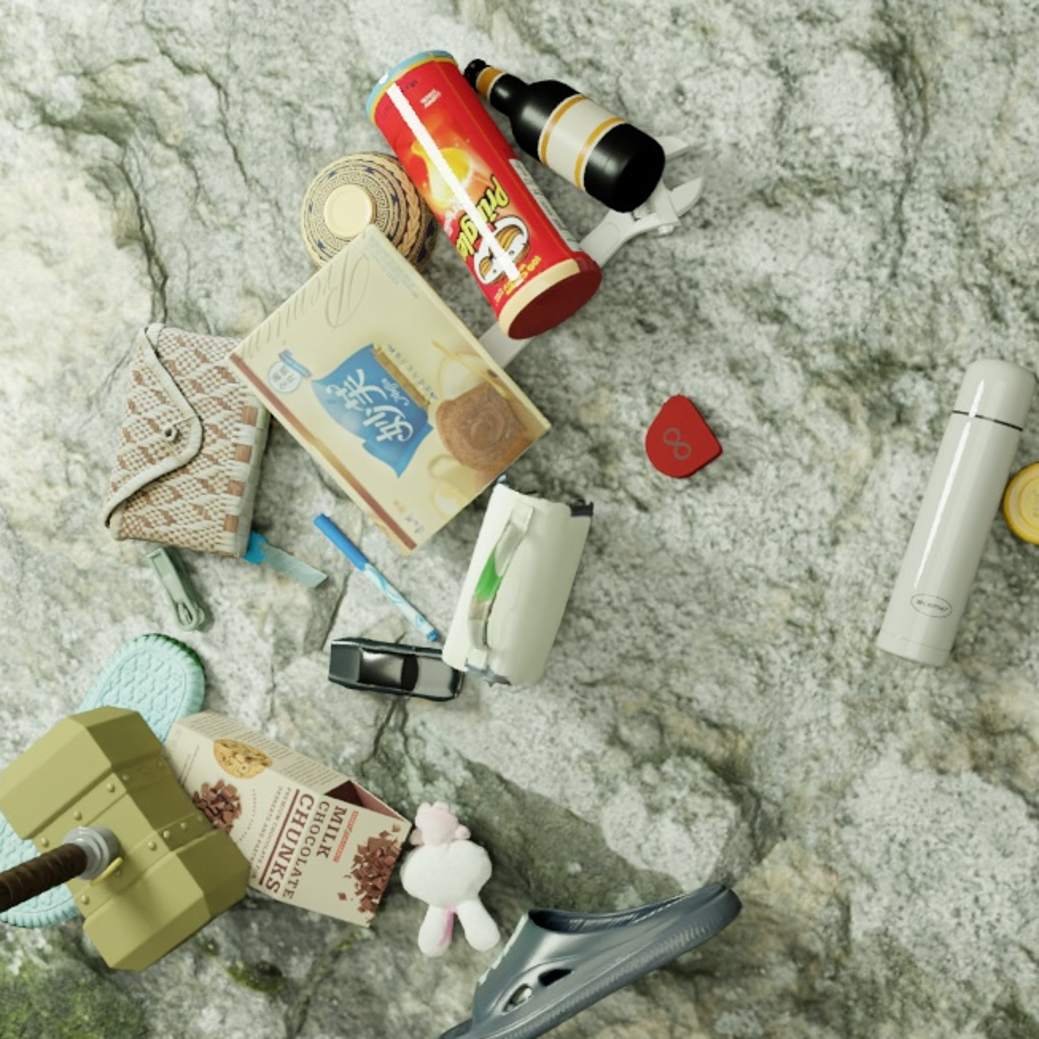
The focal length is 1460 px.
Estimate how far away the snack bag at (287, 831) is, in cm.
119.7
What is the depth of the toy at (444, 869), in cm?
118.2
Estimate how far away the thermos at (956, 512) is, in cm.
106.6
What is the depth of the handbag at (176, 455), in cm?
120.3
